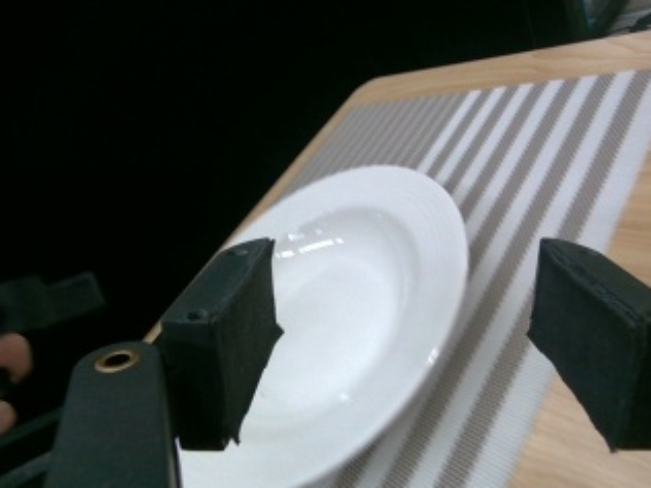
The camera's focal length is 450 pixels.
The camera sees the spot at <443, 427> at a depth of 19.3cm.
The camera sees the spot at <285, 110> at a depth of 104.9cm.
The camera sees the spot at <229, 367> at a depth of 7.6cm.
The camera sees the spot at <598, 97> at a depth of 26.8cm.
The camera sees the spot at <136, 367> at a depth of 6.9cm.
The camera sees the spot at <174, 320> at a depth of 7.1cm.
